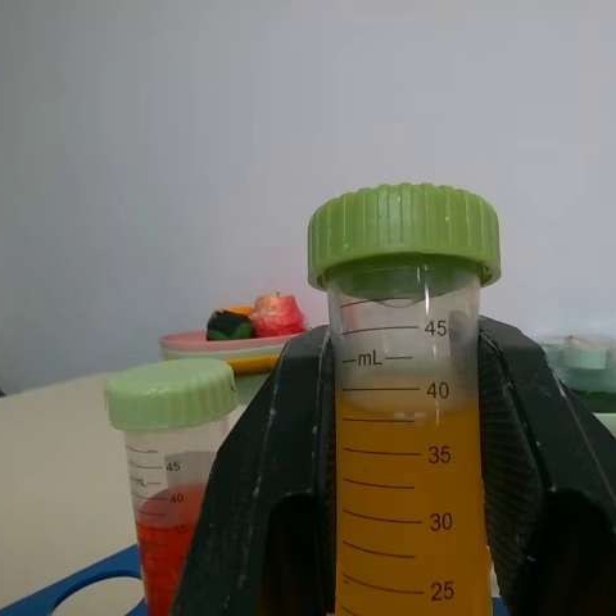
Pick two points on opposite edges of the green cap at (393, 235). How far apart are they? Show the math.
Actual size ≈ 3.2 cm
Endpoints: (308, 238), (498, 232)
Size in the image = sqrt((498 - 308)^2 + (238 - 232)^2) = 190 px
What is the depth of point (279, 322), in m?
0.658
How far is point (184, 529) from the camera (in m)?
0.140
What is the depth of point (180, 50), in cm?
76.9
